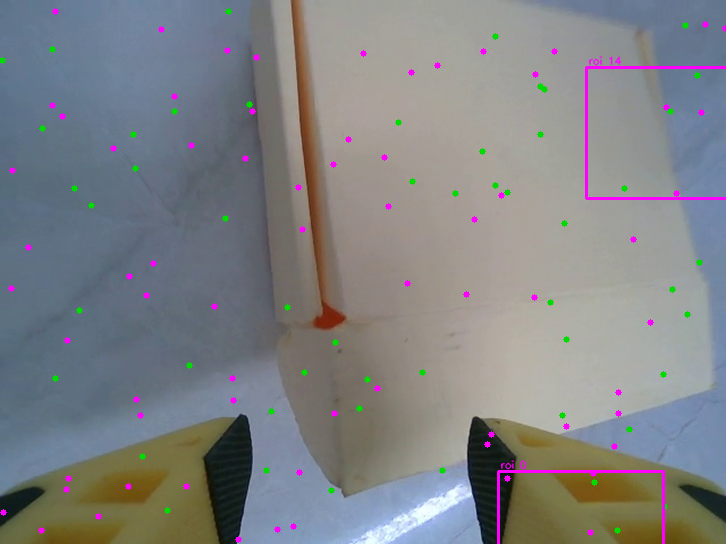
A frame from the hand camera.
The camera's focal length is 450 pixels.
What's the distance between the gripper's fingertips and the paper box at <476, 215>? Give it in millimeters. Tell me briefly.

Around 70 mm to the paper box at <476, 215>.

